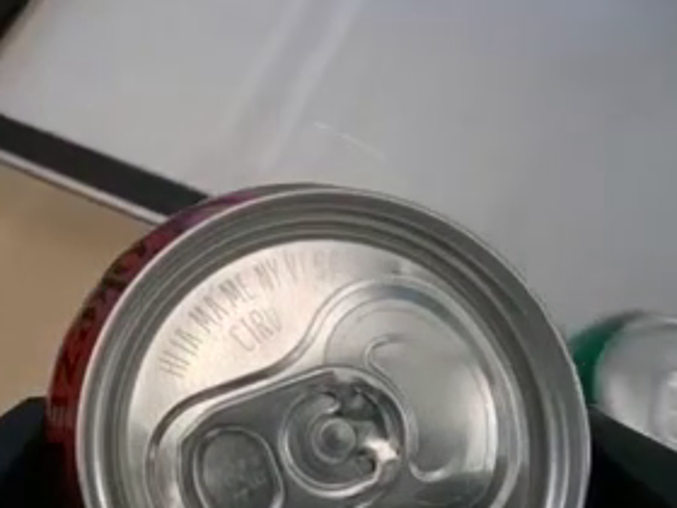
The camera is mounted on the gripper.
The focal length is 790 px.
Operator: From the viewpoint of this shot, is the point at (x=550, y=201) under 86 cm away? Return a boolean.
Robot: true
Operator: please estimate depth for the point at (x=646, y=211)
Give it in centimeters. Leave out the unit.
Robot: 44.1
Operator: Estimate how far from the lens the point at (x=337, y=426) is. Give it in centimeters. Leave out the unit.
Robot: 8.3
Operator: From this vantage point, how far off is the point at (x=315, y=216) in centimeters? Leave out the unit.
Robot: 8.8
